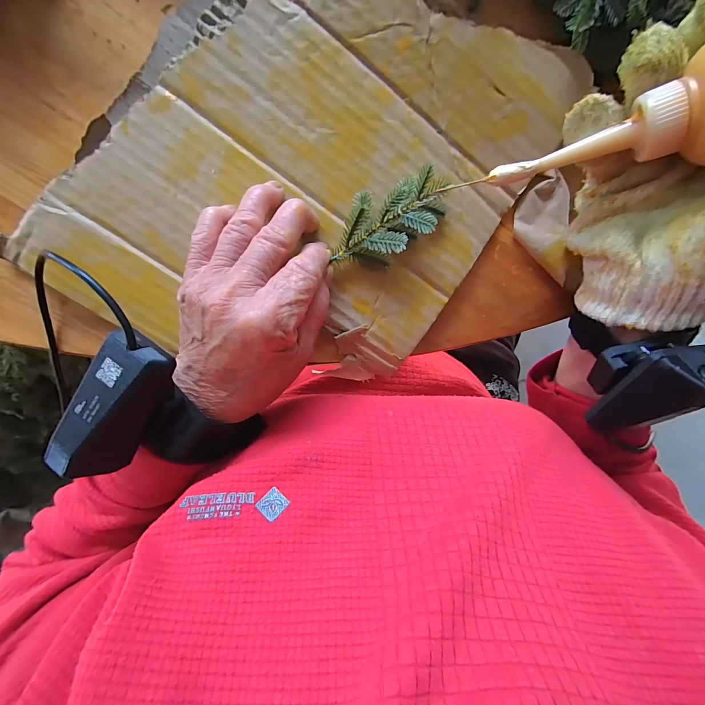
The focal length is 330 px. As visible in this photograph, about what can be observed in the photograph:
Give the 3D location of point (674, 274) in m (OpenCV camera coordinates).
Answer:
(0.161, -0.039, 0.163)

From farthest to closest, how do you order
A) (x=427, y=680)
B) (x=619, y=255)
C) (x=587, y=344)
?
1. (x=587, y=344)
2. (x=619, y=255)
3. (x=427, y=680)

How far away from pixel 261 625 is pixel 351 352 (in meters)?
0.148

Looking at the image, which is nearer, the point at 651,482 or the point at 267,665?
the point at 267,665

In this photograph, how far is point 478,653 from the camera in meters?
0.118

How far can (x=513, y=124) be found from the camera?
20.5 centimetres

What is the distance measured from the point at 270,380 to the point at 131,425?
0.230 feet

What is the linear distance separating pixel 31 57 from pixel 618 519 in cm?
41.2

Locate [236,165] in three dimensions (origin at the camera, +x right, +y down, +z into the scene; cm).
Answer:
(-7.0, -11.3, 19.7)

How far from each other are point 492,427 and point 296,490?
126mm

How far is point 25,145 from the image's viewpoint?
0.191m

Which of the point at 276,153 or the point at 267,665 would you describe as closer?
the point at 267,665

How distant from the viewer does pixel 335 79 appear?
7.51 inches

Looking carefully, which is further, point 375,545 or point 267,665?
point 375,545

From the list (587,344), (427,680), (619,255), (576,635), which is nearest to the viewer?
(427,680)

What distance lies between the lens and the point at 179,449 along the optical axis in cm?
18.7

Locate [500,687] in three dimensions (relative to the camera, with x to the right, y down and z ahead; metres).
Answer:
(0.049, 0.111, 0.108)

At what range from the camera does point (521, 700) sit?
0.346 ft

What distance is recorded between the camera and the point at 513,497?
17.0 cm

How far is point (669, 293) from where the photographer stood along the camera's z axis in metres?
0.169

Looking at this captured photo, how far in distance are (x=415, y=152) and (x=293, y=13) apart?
0.328ft

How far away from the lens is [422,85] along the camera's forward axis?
19.7cm

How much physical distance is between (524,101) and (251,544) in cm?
28.9
